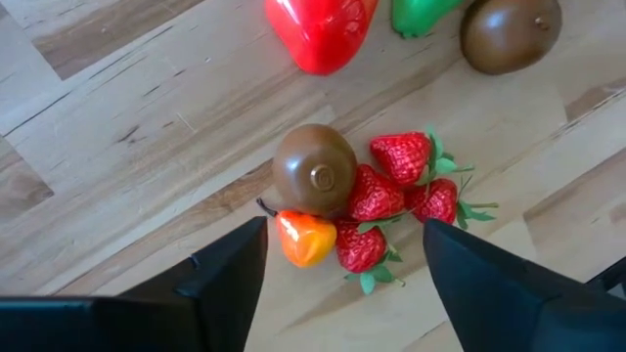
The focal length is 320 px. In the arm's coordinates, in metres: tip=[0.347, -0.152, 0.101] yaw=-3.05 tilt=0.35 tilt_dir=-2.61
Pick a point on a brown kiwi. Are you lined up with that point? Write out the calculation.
Brown kiwi: pixel (313, 169)
Where the gripper would land: (299, 194)
Offset right in the image ≈ 0.007 m
Offset up in the image ≈ 0.012 m
Image right, in the arm's axes = (cos(yaw), sin(yaw)) = (cos(-3.05), sin(-3.05)) = (-0.996, -0.091)
Image up, in the arm's axes = (-sin(yaw), cos(yaw)) = (0.091, -0.996)
Move = offset right × image right + offset up × image up = 0.007 × (-0.996, -0.091) + 0.012 × (0.091, -0.996) = (-0.006, -0.013) m
New position = tip + move = (0.347, -0.152) + (-0.006, -0.013) = (0.341, -0.165) m
Length of the move = √((-0.006)² + (-0.013)²) = 0.014 m
Lined up (within 0.02 m)? 0.014 < 0.02, so yes
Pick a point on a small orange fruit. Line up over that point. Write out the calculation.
Small orange fruit: pixel (304, 238)
Where the gripper would land: (299, 194)
Offset right in the image ≈ 0.004 m
Offset up in the image ≈ -0.026 m
Image right, in the arm's axes = (cos(yaw), sin(yaw)) = (cos(-3.05), sin(-3.05)) = (-0.996, -0.091)
Image up, in the arm's axes = (-sin(yaw), cos(yaw)) = (0.091, -0.996)
Move = offset right × image right + offset up × image up = 0.004 × (-0.996, -0.091) + (-0.026) × (0.091, -0.996) = (-0.006, 0.026) m
New position = tip + move = (0.347, -0.152) + (-0.006, 0.026) = (0.341, -0.126) m
Length of the move = √((-0.006)² + 0.026²) = 0.027 m
Lined up to begin with (within 0.02 m)? 0.027 ≥ 0.02, so no
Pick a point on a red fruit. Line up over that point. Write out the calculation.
Red fruit: pixel (323, 32)
Where the gripper would land: (299, 194)
Offset right in the image ≈ 0.012 m
Offset up in the image ≈ 0.079 m
Image right, in the arm's axes = (cos(yaw), sin(yaw)) = (cos(-3.05), sin(-3.05)) = (-0.996, -0.091)
Image up, in the arm's axes = (-sin(yaw), cos(yaw)) = (0.091, -0.996)
Move = offset right × image right + offset up × image up = 0.012 × (-0.996, -0.091) + 0.079 × (0.091, -0.996) = (-0.005, -0.080) m
New position = tip + move = (0.347, -0.152) + (-0.005, -0.080) = (0.342, -0.232) m
Length of the move = √((-0.005)² + (-0.080)²) = 0.080 m
Lined up to begin with (within 0.02 m)? 0.080 ≥ 0.02, so no
